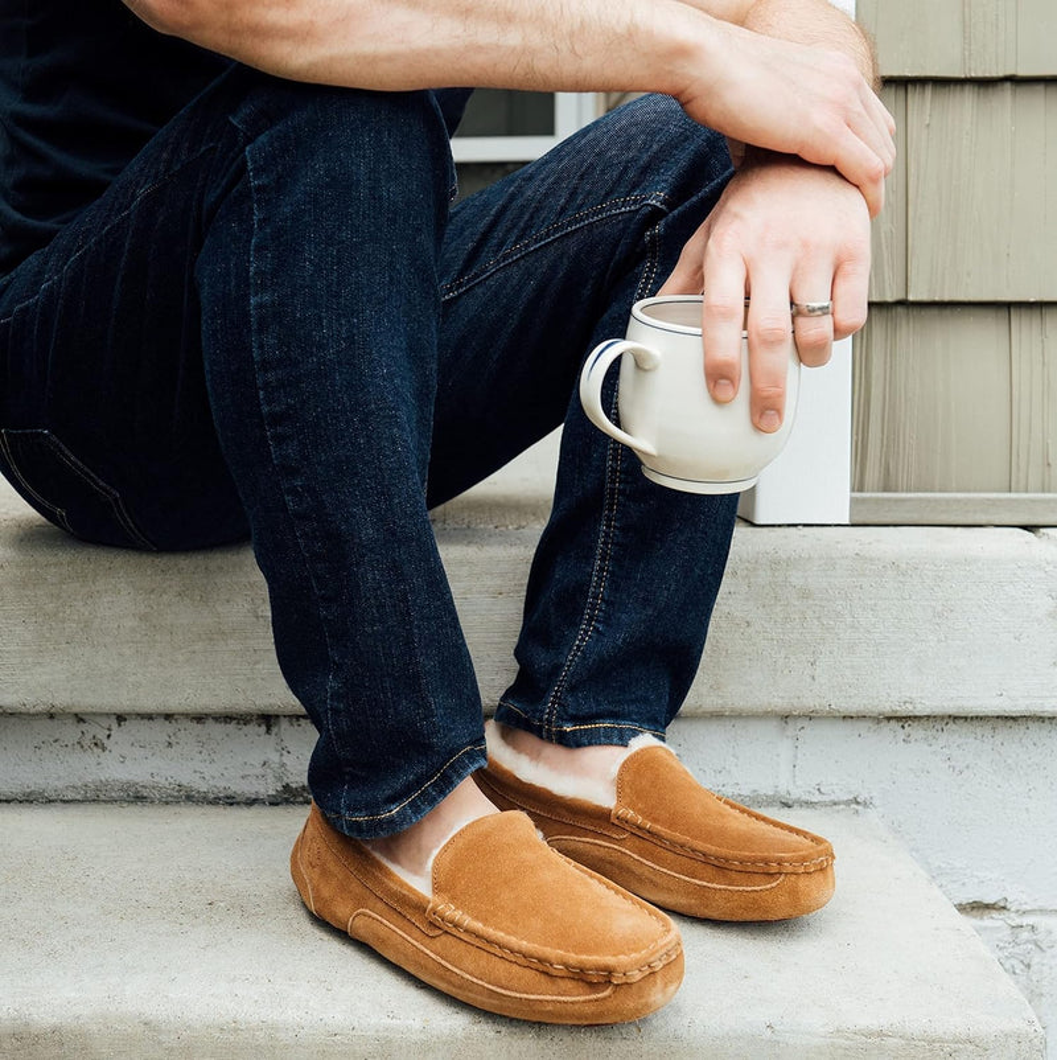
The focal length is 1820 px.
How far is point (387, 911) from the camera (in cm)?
120.0
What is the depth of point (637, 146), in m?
1.400
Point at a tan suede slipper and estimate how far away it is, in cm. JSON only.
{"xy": [500, 924], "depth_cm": 114.9}
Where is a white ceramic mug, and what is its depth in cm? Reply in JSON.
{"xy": [683, 401], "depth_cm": 112.9}
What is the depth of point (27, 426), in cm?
134.2
